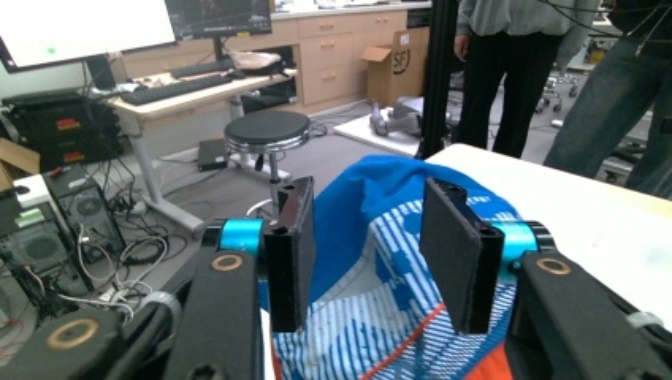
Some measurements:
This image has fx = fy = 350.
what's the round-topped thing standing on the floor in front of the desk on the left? a black stool
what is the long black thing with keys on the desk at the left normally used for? it's a keyboard, used for typing into a computer.
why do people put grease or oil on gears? it cuts down friction and wear so the gears turn smoothly and last longer.
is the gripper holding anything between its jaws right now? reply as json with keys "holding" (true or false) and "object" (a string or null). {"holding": false, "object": null}
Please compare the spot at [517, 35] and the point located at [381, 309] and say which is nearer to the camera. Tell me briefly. That's the point located at [381, 309].
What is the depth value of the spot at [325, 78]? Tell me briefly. Roughly 3.13 m from the viewpoint.
